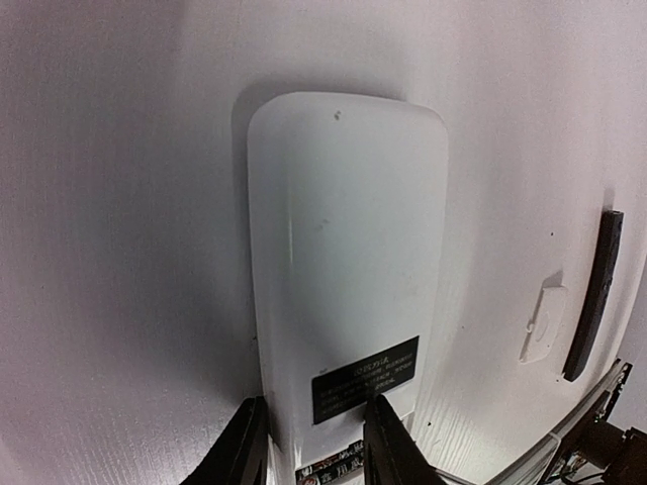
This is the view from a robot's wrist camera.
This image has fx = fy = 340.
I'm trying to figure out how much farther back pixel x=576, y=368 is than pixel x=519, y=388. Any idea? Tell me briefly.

The gap is 3.6 cm.

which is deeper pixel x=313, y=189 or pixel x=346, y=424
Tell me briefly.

pixel x=346, y=424

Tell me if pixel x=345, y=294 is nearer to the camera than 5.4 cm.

no

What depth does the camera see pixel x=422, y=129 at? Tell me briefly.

The depth is 8.2 cm.

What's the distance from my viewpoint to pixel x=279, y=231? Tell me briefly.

Depth: 7.0 cm.

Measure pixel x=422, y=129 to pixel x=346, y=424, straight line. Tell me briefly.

Around 8.6 cm, point to point.

